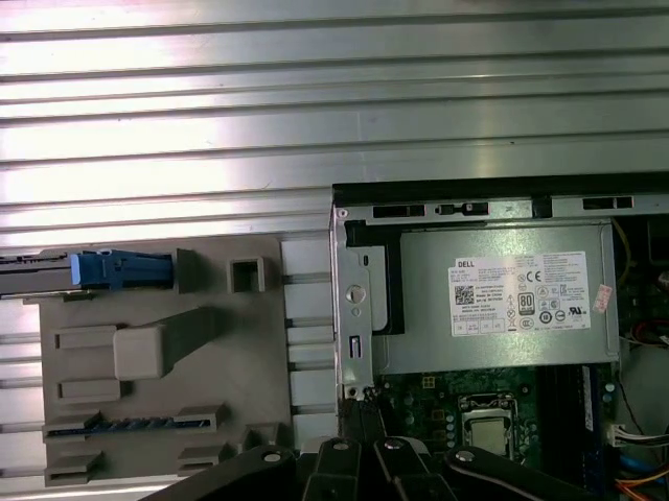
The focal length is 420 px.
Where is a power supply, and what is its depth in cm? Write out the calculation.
Location: (502, 303)
Endpoints: (489, 223), (497, 366)
Apparent span = sqrt((497 - 489)**2 + (366 - 223)**2) = 143 px
Physical span ~ 7.8 cm
Distance = focal length * physical span / apparent span = 420 * 7.8 / 143 = 22.9 cm
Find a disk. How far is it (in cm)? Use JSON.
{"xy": [95, 269], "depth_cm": 22.3}
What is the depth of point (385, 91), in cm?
38.7
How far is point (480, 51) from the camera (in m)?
0.391
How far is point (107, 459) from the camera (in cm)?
36.3
